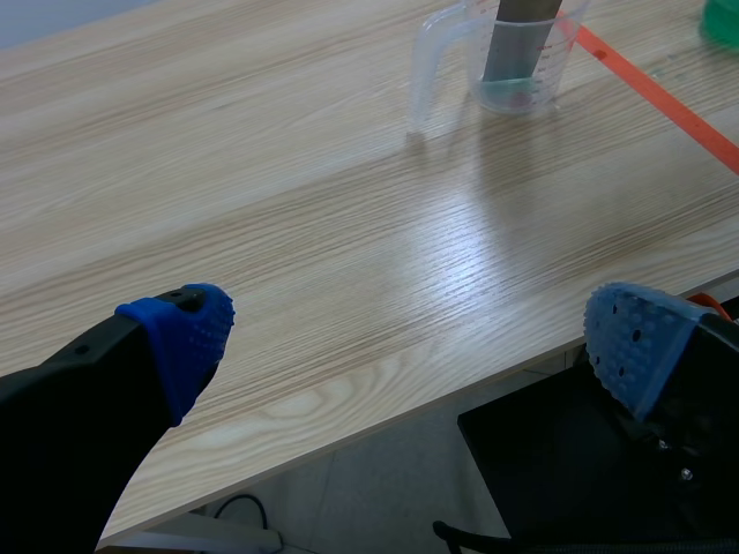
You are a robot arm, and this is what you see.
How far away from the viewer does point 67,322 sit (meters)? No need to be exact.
0.33 m.
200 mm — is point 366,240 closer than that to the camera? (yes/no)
No.
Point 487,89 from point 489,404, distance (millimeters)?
315 mm.
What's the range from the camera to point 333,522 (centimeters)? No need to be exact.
87 cm.
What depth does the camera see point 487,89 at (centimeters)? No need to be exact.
36 cm.
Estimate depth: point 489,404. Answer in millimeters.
490 mm.
